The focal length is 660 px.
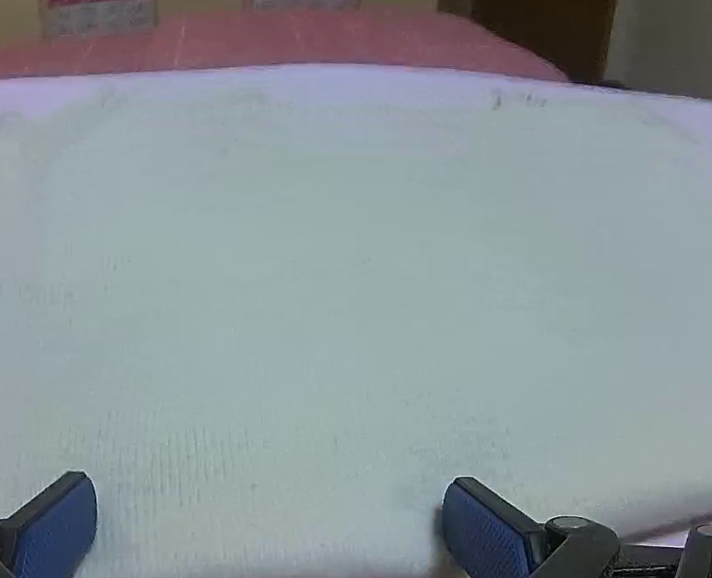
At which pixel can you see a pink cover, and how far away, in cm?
(272,38), 155.5 cm

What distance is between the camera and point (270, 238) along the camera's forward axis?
223mm

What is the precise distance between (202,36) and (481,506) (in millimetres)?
1631

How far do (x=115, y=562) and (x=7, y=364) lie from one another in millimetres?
72

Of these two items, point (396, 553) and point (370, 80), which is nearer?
point (396, 553)

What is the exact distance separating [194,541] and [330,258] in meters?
0.112

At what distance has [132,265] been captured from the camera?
0.203 meters

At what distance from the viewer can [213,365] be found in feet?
0.572

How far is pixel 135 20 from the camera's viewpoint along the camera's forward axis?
7.428ft

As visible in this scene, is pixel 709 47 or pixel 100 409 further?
pixel 709 47

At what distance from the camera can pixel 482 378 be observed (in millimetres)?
184

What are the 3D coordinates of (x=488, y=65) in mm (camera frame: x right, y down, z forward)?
(324, -535, 1520)

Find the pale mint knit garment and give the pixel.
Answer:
(316, 294)

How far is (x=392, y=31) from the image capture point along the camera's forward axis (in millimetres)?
1737

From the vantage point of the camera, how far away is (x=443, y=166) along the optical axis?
10.79 inches

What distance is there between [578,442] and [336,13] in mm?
1934

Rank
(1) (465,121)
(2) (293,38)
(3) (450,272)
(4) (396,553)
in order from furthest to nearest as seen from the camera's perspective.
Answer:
(2) (293,38) > (1) (465,121) > (3) (450,272) > (4) (396,553)

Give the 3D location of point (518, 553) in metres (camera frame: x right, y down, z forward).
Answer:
(0.028, 0.043, 0.101)

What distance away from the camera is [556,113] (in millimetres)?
357
